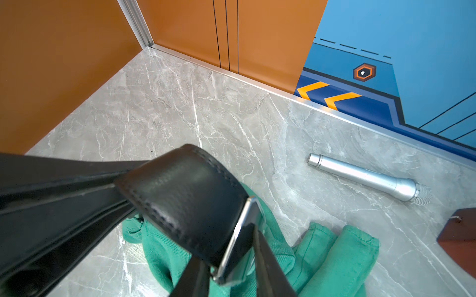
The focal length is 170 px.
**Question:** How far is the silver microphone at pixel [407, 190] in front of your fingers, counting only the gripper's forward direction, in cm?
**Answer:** 20.4 centimeters

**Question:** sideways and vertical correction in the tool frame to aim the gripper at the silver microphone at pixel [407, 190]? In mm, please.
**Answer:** 351 millimeters to the right and 140 millimeters down

